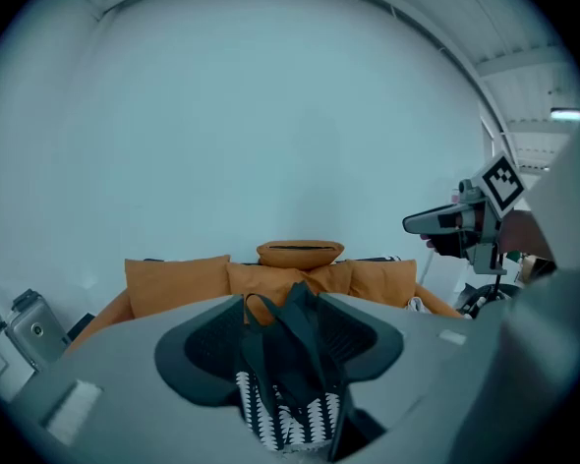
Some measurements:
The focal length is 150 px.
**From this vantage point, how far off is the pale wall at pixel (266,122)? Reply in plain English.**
That's 55.1 cm.

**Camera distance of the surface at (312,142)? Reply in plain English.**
60.7 cm, roughly.

